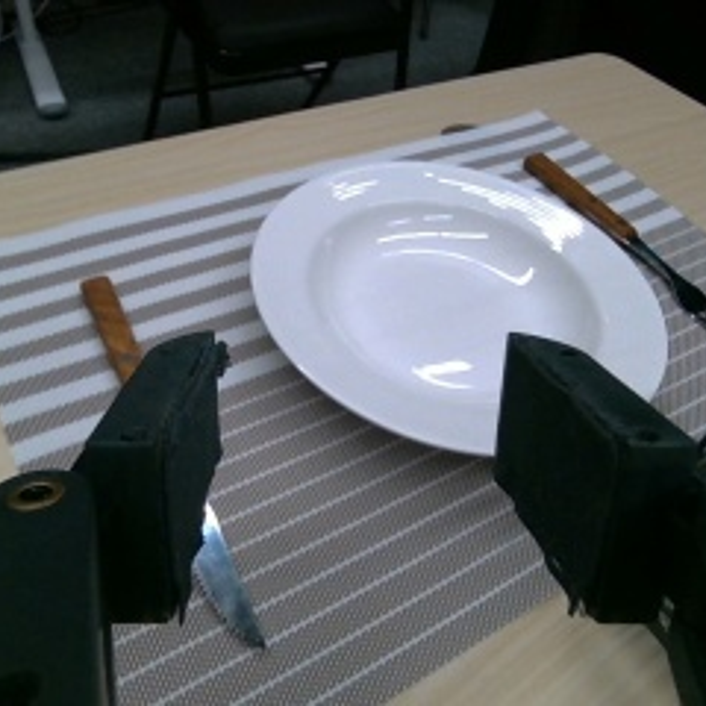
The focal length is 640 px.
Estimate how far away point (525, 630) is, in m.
0.249
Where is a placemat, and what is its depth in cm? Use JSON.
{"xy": [389, 557], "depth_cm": 26.2}
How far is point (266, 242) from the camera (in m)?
0.330
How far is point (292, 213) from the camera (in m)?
0.350
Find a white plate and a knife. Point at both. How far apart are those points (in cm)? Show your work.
White plate: pixel (419, 257), depth ≈ 37.4 cm
Knife: pixel (216, 572), depth ≈ 24.8 cm
Difference across the image ≈ 17.3 cm
Depth difference = 37.4 - 24.8 = 12.6 cm
Total distance = sqrt(difference across the image^2 + depth difference^2) = sqrt(17.3^2 + 12.6^2) = 21.4 cm
